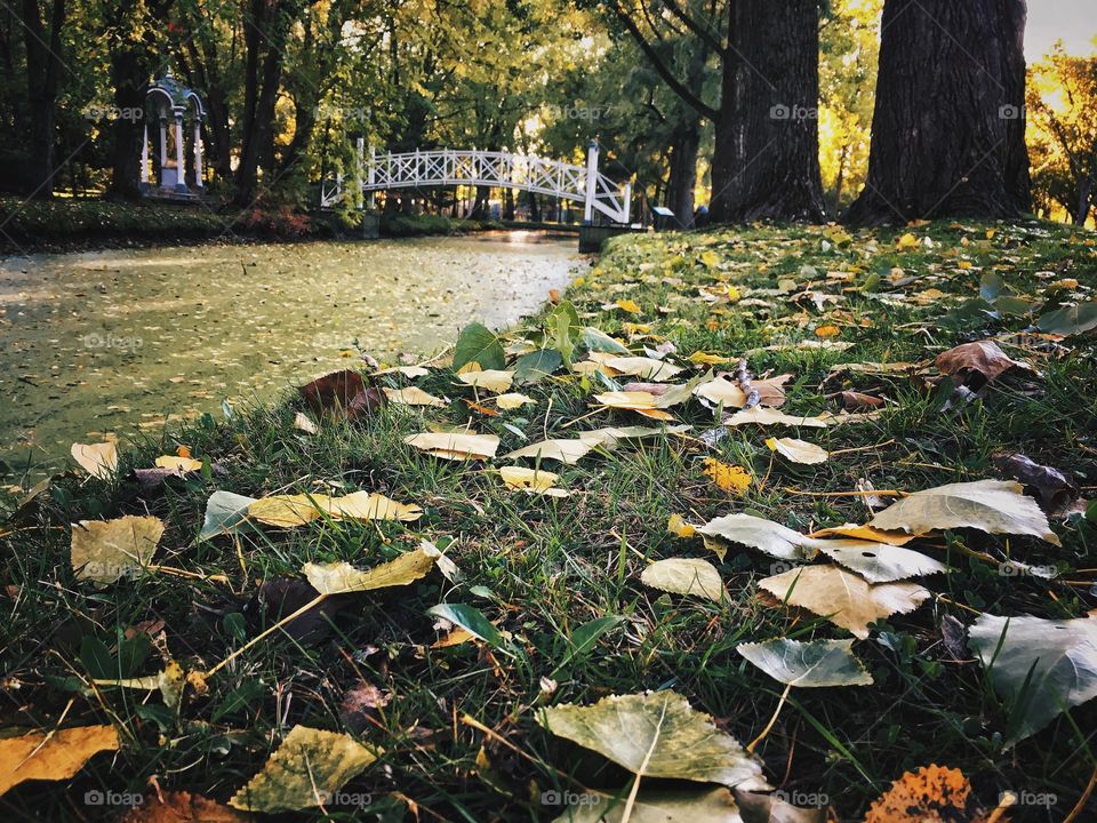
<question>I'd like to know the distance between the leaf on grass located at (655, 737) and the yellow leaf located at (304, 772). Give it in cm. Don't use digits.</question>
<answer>thirteen centimetres</answer>
